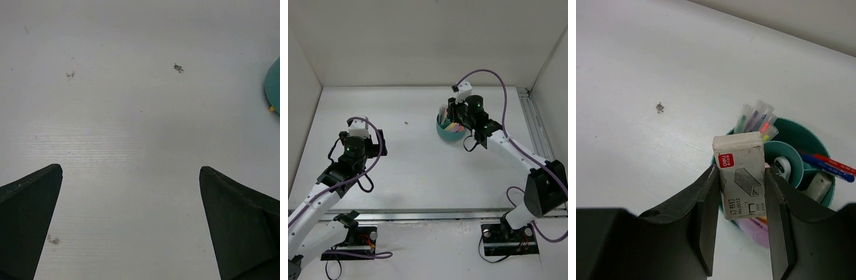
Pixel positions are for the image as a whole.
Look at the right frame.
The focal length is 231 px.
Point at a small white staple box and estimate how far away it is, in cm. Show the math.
Location: (739, 181)
Edge pixels: (736, 134), (745, 218)
Span in the image = √((745 − 736)² + (218 − 134)²) = 84 px
True span ≈ 5.5 cm
Distance = focal length × true span ÷ span in the image = 231 × 5.5 ÷ 84 = 15.1 cm
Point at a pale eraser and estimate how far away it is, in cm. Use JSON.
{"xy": [818, 185], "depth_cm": 27.5}
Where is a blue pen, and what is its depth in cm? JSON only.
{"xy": [830, 169], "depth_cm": 25.3}
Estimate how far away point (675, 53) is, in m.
0.453
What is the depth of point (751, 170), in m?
0.138
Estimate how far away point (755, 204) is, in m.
0.146
